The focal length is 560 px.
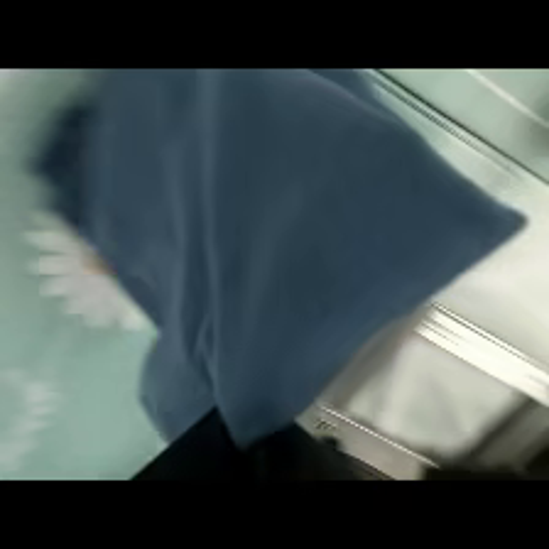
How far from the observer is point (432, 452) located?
0.454 meters

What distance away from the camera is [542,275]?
0.389 metres

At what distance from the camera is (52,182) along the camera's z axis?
39.4 centimetres

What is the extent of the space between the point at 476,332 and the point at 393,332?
0.059 m

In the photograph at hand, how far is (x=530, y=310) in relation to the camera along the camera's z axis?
40.0cm

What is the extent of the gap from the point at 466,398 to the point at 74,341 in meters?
0.308

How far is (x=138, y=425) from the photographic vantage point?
469 mm

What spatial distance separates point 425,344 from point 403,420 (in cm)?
6.8

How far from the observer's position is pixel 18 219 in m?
0.410

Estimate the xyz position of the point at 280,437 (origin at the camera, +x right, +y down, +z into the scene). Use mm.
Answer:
(12, 36, 154)

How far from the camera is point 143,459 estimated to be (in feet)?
1.583

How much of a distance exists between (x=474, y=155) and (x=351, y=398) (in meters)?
0.197

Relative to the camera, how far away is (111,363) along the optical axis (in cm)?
44.9

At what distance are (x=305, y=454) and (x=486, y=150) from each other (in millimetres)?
294

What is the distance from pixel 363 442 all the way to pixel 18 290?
298 mm

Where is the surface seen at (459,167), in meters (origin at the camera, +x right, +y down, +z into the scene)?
(0.144, -0.089, 0.367)

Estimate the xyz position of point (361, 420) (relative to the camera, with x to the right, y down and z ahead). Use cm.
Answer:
(9.8, 9.2, 44.9)

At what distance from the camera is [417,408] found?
1.443 ft
